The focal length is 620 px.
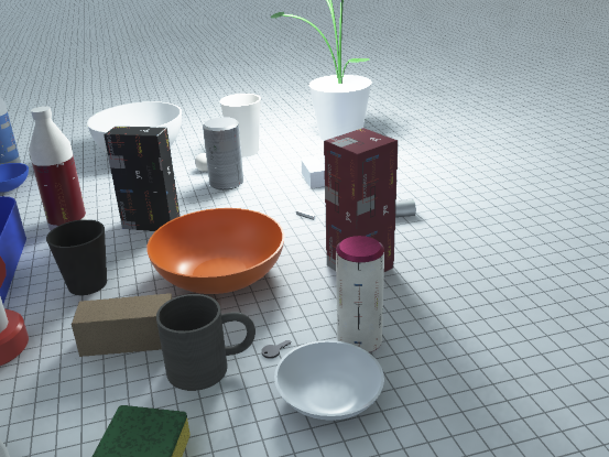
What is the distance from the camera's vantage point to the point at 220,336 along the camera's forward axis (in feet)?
2.267

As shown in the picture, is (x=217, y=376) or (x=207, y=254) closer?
(x=217, y=376)

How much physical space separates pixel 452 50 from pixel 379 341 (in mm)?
1463

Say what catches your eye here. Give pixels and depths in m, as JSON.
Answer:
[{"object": "cup", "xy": [246, 119], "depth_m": 1.242}, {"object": "bowl", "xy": [216, 249], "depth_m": 0.947}, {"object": "box", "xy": [360, 191], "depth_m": 0.801}]

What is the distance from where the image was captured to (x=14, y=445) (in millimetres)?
628

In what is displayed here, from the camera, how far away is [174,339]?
0.661 m

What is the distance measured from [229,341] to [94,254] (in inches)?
9.16

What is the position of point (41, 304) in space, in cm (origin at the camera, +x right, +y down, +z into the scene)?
(-36.8, 10.7, 84.7)

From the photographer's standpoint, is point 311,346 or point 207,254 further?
point 207,254

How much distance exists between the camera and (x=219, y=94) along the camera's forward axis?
169.4 cm

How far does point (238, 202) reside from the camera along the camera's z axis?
3.629ft

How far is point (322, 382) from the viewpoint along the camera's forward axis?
697 mm

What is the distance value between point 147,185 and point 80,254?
7.67 inches

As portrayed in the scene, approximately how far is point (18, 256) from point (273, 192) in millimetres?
450

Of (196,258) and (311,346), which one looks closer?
(311,346)

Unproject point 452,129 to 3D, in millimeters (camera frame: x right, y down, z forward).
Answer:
(316, -214, 1375)

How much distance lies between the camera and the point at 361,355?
27.79 inches

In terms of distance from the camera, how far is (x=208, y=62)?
2016mm
